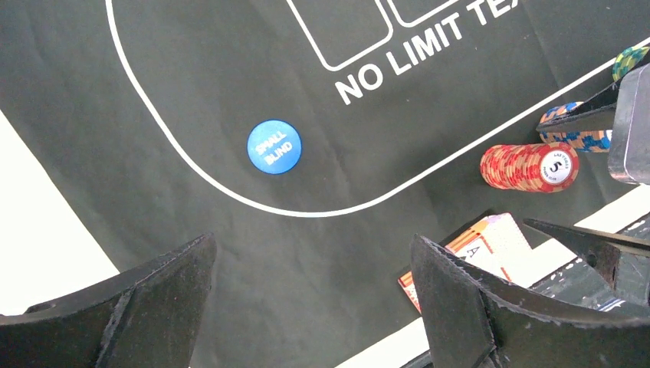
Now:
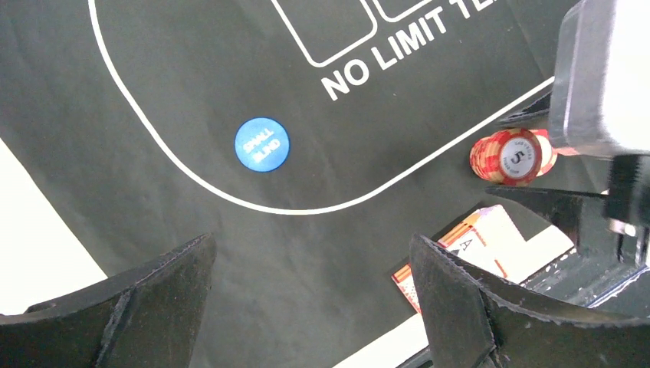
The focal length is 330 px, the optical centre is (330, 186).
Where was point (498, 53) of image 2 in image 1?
[513, 61]
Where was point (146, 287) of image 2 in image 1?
on the gripper
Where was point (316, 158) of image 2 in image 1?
[328, 161]
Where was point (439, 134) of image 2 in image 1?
[451, 141]
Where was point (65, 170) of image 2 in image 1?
[80, 167]
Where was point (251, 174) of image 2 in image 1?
[263, 176]
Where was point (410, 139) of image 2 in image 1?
[421, 146]
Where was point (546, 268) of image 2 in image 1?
[551, 276]
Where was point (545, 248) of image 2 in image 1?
[550, 257]
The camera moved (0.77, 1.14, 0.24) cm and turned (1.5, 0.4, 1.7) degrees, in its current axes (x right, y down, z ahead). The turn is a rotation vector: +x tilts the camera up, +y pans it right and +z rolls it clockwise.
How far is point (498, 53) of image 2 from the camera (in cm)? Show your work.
Same point in image 1: (513, 61)
Lens distortion: small
Without the rotation = (513, 61) rotated by (-1.5, -0.4, -1.7) degrees = (505, 66)
Disparity in y = 66 - 53 = 13 px
Pixels from centre = 66 - 186 = -120 px
Depth = (focal length × move down - pixels from centre × move ahead) / disparity = (330 × 1.14 - (-120) × 0.24) / 13 = (376.2 - (-28.8)) / 13 = 405 / 13 = 31.2 cm
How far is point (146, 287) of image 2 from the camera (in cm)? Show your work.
Same point in image 1: it moves with the camera, so can't triangulate
Depth by eye ≈ 8.9 cm
